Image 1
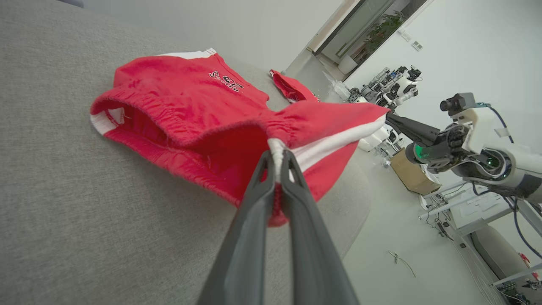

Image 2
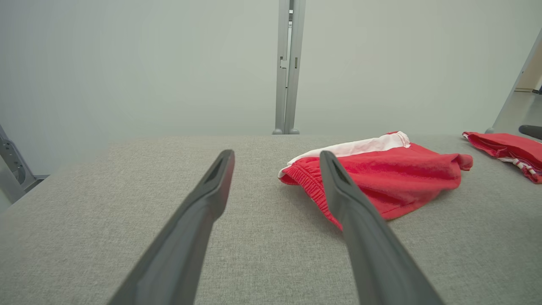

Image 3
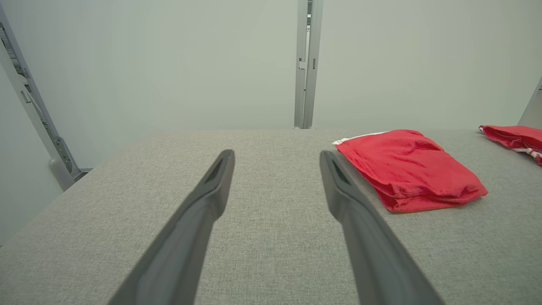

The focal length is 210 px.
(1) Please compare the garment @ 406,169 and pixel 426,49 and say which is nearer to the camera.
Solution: garment @ 406,169
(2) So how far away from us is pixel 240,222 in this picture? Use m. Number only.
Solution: 0.258
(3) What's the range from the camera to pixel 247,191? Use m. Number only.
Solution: 0.304
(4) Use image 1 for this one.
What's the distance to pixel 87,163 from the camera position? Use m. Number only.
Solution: 0.154
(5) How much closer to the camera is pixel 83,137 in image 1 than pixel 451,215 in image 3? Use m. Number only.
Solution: 0.091
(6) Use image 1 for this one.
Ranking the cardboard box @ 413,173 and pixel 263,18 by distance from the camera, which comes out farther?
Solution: cardboard box @ 413,173
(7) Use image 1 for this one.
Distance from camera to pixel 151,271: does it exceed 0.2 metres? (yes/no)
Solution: no
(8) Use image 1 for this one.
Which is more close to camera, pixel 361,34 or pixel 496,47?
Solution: pixel 496,47
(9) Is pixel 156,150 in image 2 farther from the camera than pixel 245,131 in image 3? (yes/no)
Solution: no
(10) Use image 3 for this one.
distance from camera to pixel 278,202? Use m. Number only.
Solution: 0.283
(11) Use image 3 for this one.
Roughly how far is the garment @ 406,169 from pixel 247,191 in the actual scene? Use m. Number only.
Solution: 0.231
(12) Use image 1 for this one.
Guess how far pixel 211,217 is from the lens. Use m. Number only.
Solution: 0.199
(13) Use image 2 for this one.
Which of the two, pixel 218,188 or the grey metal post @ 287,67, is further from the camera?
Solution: grey metal post @ 287,67
